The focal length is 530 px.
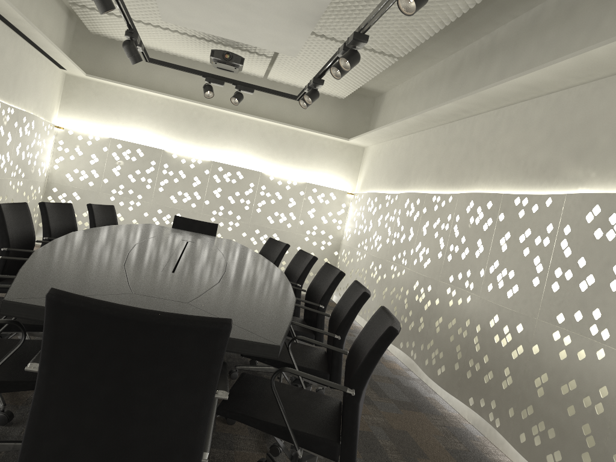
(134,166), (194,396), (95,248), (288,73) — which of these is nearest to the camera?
(194,396)

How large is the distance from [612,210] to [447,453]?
1.41 m

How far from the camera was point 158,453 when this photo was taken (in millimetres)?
1269

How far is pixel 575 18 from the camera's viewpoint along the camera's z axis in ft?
9.96

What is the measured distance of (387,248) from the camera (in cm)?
509

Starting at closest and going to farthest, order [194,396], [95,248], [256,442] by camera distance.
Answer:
[194,396] < [256,442] < [95,248]

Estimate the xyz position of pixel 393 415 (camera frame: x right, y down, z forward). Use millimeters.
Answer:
(493, 1065, 3070)

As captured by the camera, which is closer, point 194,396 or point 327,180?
point 194,396

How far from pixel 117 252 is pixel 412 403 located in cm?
203

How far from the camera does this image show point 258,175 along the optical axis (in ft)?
21.5

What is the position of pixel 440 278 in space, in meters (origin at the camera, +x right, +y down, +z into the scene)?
(0.96, 0.35, 3.87)

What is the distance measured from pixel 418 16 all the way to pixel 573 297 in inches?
84.1

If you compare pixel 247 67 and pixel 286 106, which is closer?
pixel 247 67

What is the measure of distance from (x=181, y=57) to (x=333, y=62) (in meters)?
3.39

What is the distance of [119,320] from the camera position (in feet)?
3.84

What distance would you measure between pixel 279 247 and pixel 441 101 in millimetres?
1925

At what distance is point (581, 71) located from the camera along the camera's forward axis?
8.76 ft

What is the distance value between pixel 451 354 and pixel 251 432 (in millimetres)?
1583

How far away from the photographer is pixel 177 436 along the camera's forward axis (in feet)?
4.21

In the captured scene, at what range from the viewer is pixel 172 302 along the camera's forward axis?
1.75m

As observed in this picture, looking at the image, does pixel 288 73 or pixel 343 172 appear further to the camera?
pixel 343 172

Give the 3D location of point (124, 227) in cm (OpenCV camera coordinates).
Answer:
(-132, -2, 382)

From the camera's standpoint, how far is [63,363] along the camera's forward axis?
1219 mm
